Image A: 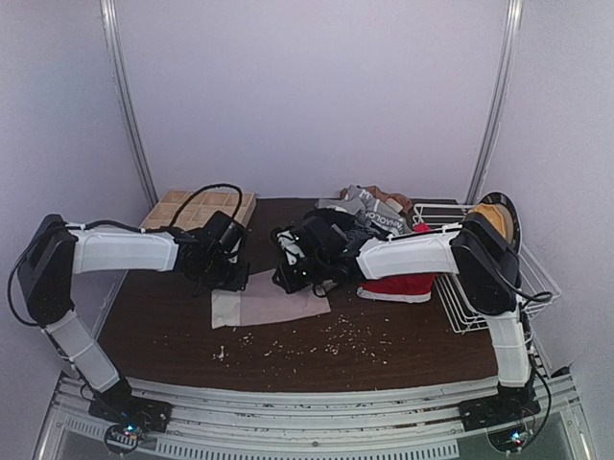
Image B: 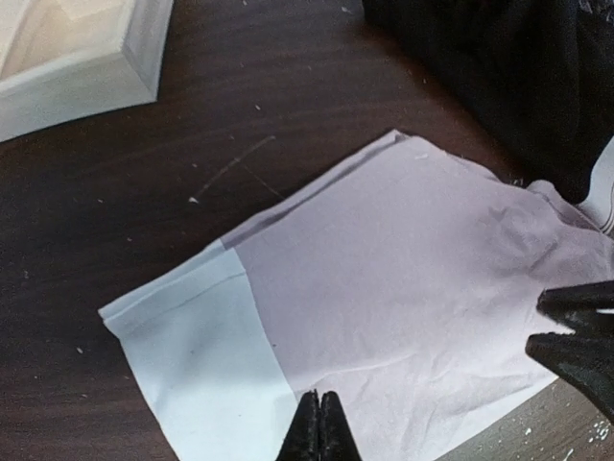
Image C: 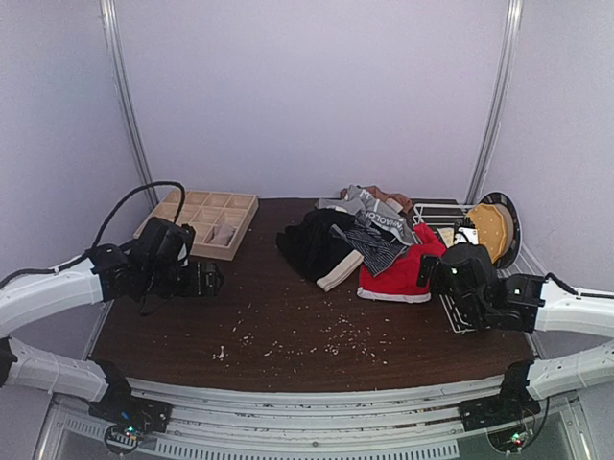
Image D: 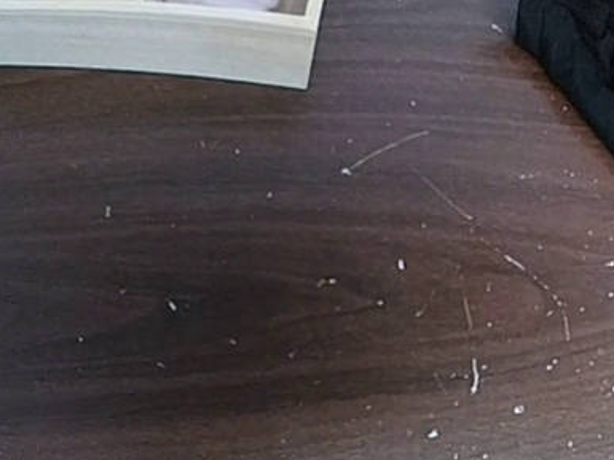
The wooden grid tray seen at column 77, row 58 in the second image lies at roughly 4.1 inches from the camera.
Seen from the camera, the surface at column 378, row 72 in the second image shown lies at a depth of 6.6 inches.
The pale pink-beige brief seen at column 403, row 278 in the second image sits 6.0 inches from the camera.
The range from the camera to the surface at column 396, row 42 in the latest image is 11.9 inches.
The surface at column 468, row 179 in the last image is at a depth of 10.7 inches.
